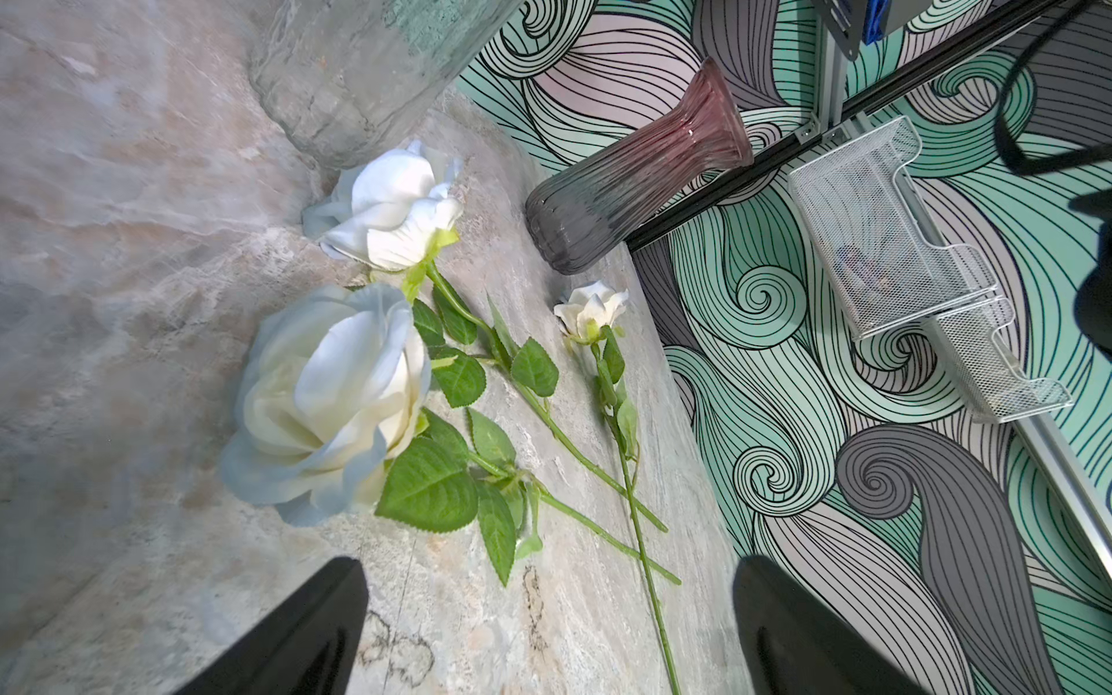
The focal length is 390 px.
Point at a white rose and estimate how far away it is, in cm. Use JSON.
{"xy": [333, 389], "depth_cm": 12.7}
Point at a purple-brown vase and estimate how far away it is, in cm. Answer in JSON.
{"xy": [592, 204], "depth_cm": 40.5}
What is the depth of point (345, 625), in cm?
8.5
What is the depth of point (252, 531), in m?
0.140
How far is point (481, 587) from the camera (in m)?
0.212
